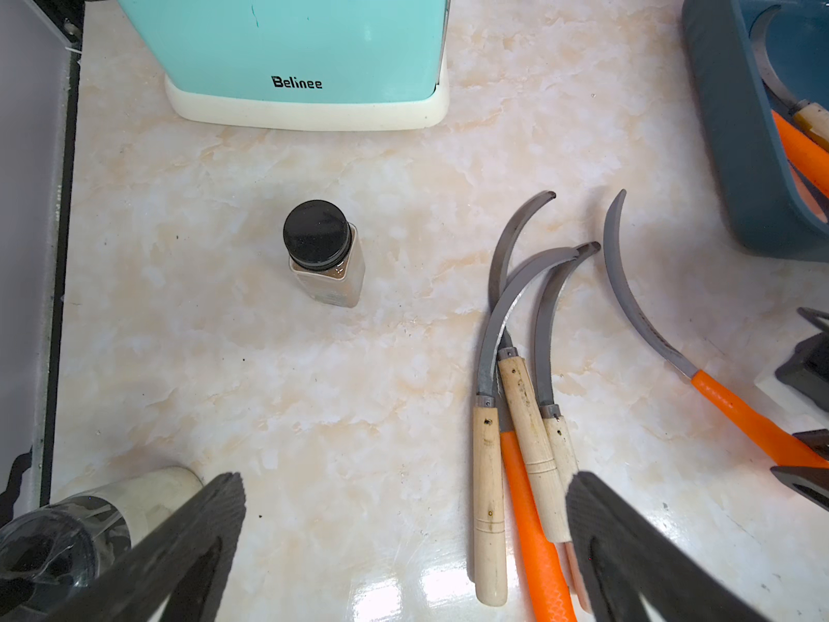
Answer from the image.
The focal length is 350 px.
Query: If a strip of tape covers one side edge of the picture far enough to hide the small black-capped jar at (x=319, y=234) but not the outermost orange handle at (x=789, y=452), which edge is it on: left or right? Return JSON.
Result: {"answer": "left"}
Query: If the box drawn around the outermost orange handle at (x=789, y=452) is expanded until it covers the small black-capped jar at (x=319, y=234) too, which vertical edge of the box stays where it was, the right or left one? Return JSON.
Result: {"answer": "right"}
